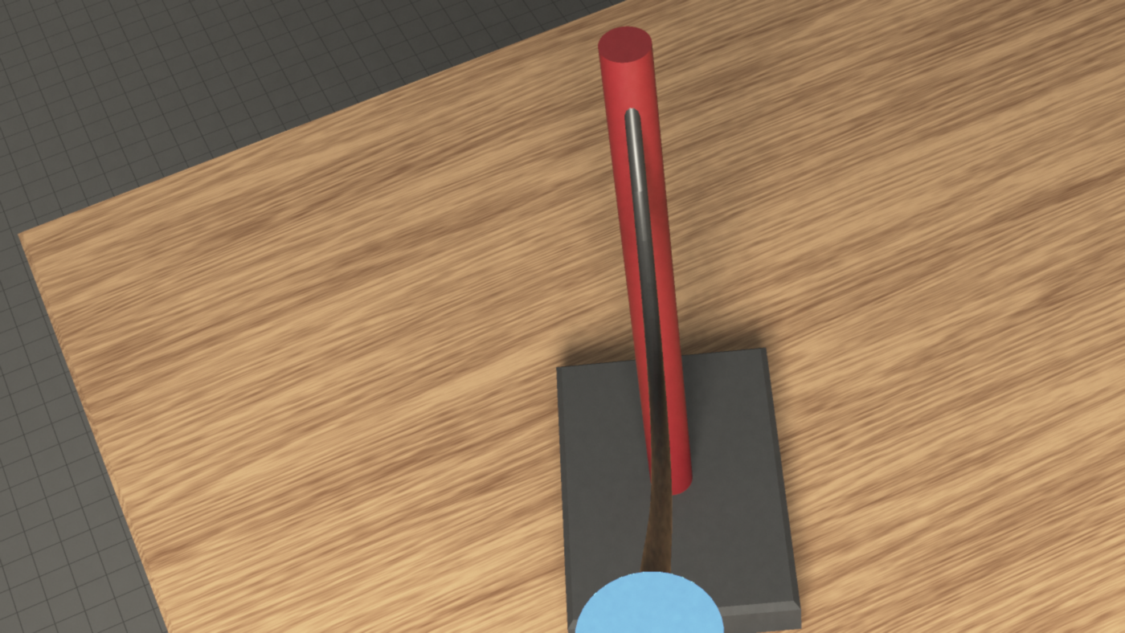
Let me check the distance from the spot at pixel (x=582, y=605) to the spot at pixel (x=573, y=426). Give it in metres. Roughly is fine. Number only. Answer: 0.07
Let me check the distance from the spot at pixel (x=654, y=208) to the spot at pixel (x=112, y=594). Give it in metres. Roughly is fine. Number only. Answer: 1.10
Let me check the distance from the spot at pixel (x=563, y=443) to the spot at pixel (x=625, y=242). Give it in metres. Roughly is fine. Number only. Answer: 0.12
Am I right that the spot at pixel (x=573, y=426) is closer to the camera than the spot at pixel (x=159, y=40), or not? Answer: Yes.
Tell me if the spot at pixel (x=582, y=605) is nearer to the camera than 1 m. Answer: Yes.
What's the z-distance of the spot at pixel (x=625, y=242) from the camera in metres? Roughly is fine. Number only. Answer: 0.54
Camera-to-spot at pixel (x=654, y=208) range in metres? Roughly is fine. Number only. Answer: 0.53
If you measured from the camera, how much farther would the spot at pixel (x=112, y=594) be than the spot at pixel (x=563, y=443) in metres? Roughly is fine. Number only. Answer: 0.89
